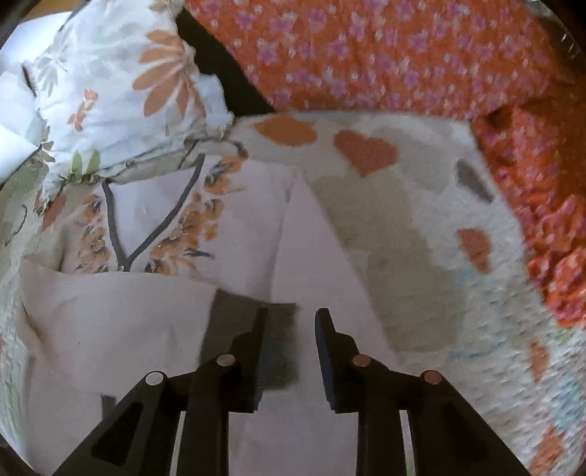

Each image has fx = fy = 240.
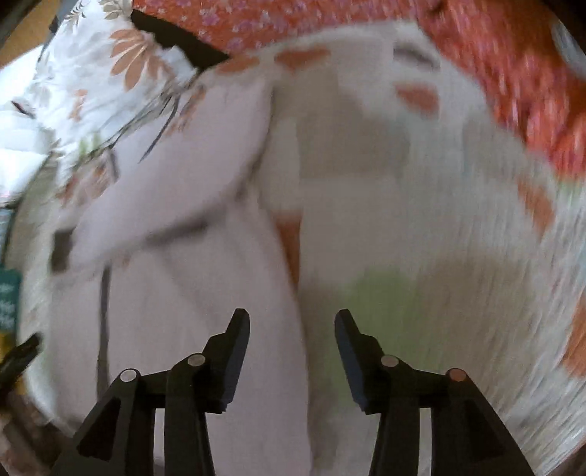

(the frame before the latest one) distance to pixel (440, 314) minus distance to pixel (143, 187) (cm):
-9.1
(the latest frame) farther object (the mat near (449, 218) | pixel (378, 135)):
pixel (378, 135)
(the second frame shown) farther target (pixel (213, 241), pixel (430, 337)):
pixel (213, 241)
